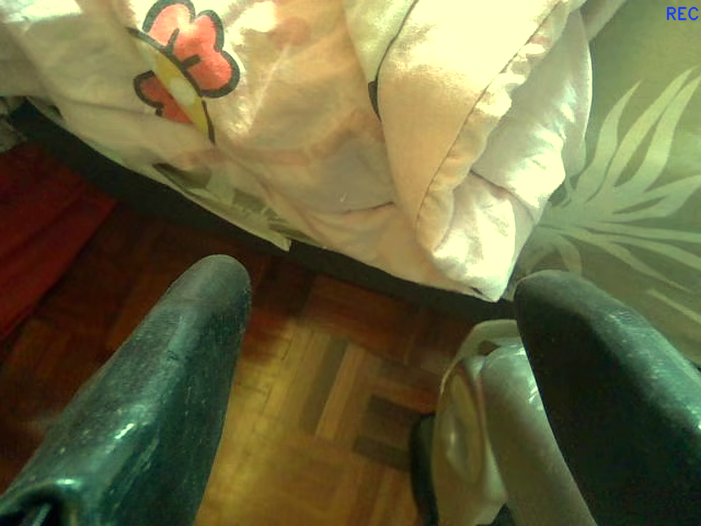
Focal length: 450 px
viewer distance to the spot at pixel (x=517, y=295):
10.2 cm
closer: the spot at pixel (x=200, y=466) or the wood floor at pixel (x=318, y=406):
The spot at pixel (x=200, y=466)
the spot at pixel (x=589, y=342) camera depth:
7.3 cm
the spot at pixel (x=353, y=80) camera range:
20.1 cm
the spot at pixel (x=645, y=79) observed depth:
21.4 cm
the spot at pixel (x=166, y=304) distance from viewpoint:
7.4 cm
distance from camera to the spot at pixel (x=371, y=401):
58.1 cm
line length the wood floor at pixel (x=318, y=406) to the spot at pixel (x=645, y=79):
50.5 cm
